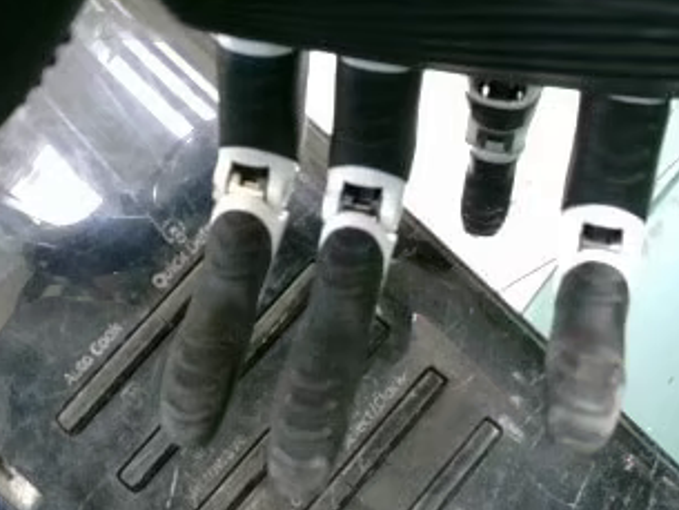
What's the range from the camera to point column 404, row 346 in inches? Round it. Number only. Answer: 7
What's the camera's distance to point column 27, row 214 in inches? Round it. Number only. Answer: 7
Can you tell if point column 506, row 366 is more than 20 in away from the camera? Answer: nope
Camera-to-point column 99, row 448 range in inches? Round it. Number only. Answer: 7
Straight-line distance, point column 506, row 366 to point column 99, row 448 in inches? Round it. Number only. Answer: 4
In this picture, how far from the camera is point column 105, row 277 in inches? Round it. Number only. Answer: 7
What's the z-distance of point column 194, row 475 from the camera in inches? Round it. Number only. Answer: 7
